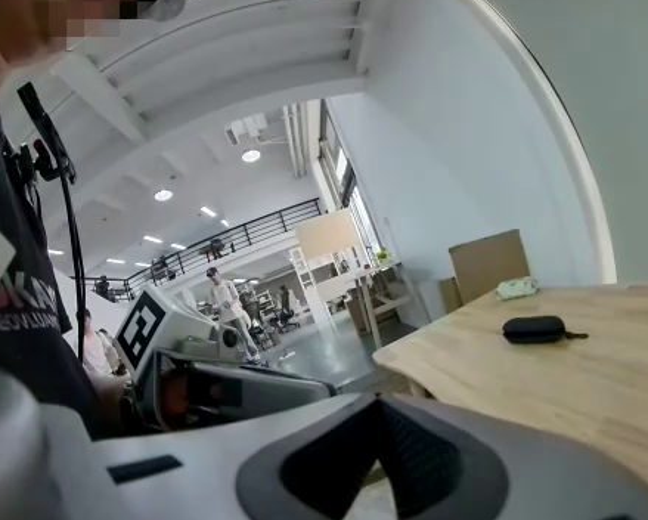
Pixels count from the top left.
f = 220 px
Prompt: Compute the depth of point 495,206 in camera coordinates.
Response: 89.1cm.

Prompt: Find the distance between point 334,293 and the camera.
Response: 354.3cm.

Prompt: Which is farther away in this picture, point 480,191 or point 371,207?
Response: Point 371,207.

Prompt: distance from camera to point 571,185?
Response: 46.3cm.

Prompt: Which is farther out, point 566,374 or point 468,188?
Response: Point 468,188.

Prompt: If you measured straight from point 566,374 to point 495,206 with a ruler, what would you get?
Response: 92.9cm.

